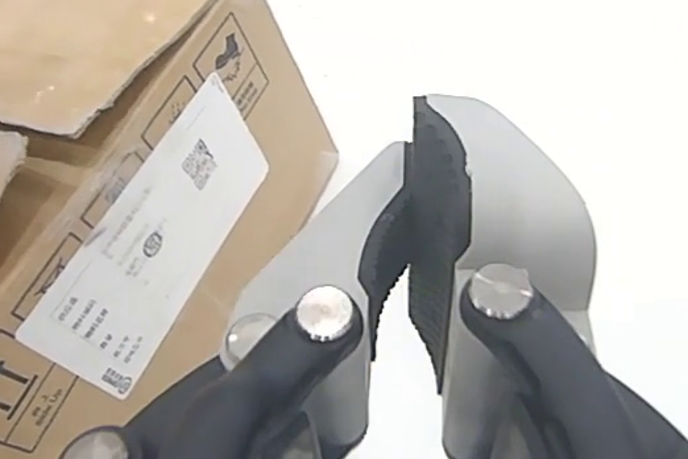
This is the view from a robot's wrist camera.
Along the viewing direction, how far away is the white label?
=> 26.8 centimeters
Longest side of the white label — how long?
=> 12.9 centimeters
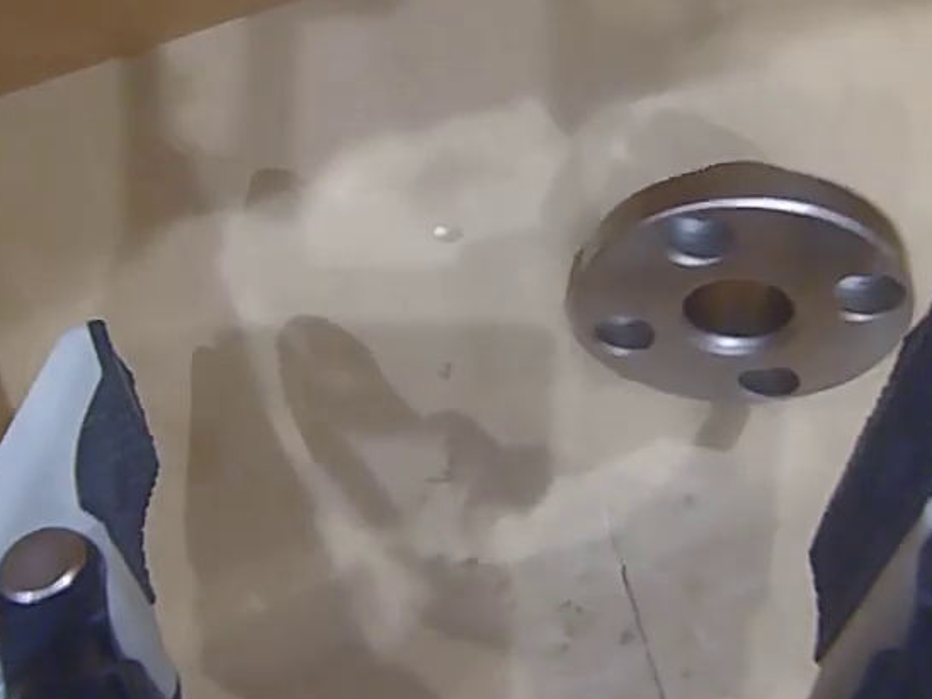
Along the viewing direction, how far away is the metal flange disc?
=> 14.8 centimeters
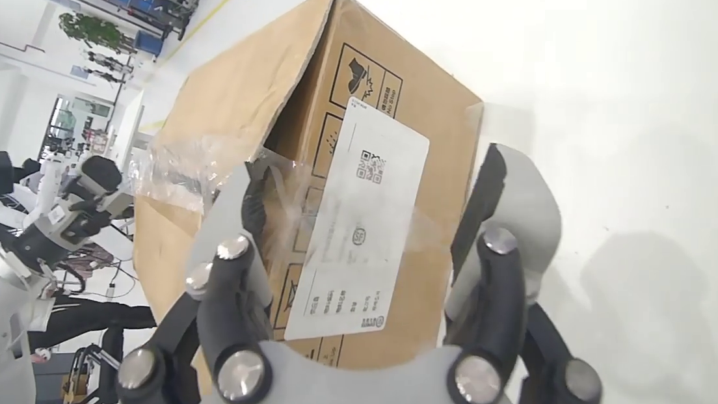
Along the viewing direction, how far away is the cardboard box?
=> 17.6 centimeters
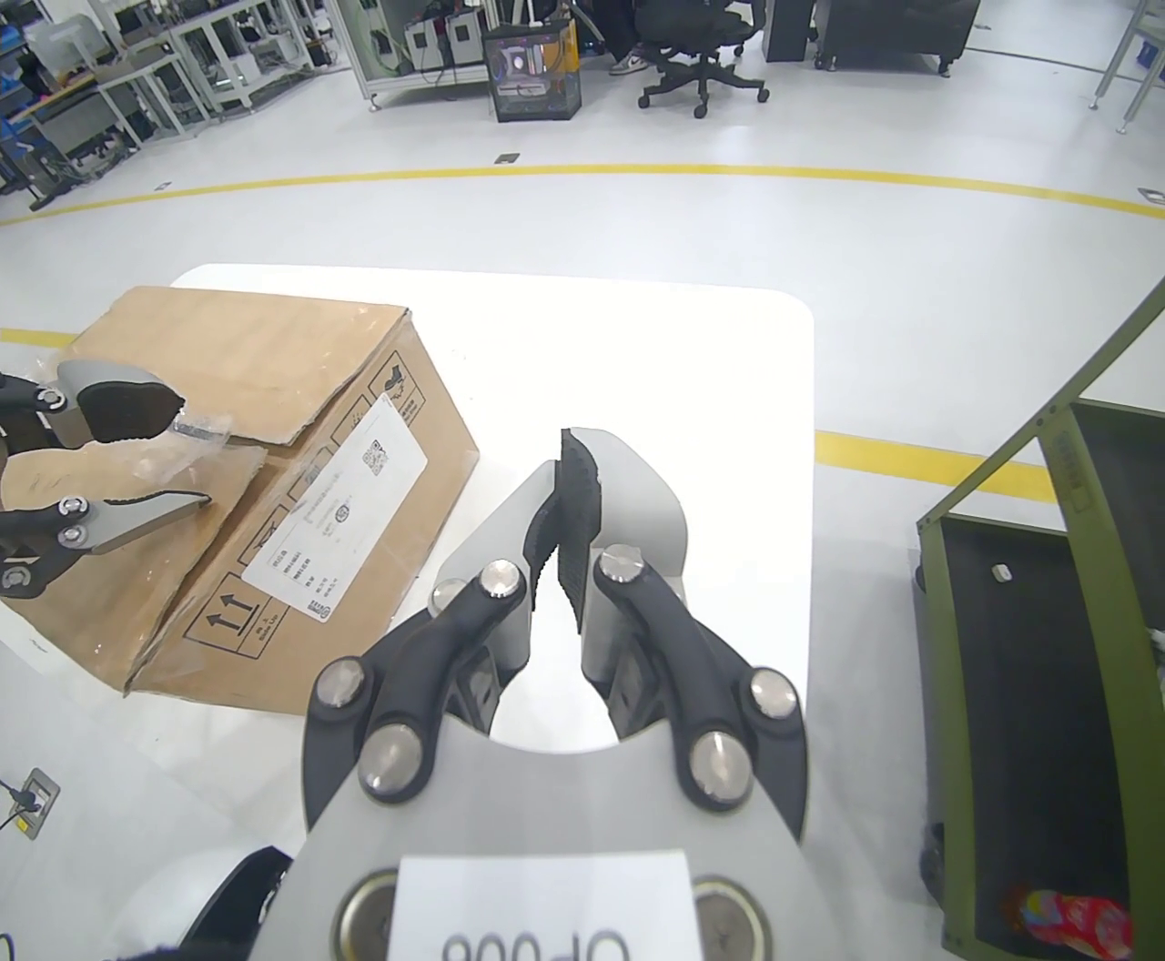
Along the viewing direction, how far away is the white label?
=> 27.1 centimeters
